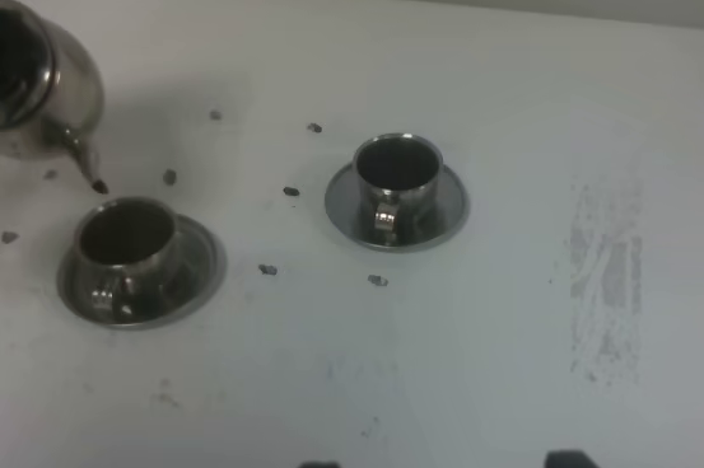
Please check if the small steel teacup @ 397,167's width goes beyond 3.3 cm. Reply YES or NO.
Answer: YES.
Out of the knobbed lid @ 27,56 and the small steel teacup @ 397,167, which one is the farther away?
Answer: The small steel teacup.
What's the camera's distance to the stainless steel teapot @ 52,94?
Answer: 40.6 cm.
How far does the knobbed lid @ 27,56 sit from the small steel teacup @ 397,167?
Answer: 21.8 cm.
